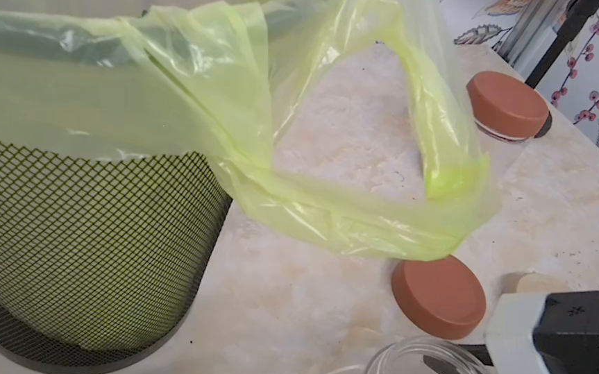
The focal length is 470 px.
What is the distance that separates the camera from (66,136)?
0.136 meters

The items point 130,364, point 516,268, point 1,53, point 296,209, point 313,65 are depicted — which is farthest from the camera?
point 516,268

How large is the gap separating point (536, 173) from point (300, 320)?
420 mm

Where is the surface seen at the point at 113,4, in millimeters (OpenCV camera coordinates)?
(-129, -117, 308)

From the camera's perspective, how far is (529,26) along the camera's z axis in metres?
0.914

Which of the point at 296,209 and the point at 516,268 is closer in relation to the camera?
the point at 296,209

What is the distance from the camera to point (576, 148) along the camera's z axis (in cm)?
74.3

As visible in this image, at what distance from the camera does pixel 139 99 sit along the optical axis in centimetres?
13.3

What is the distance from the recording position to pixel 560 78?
89.8cm

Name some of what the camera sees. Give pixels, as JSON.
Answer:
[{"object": "mesh bin", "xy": [66, 245]}]

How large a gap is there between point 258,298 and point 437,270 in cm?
17.7

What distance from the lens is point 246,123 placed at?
15.7cm

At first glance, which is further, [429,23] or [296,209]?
[429,23]

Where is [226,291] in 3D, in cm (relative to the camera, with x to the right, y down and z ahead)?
(-6.6, 8.5, 39.6)

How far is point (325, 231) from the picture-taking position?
18.6cm

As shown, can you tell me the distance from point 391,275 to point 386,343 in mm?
70

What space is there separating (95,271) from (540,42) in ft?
2.974

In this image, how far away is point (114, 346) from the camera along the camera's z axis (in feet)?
1.007
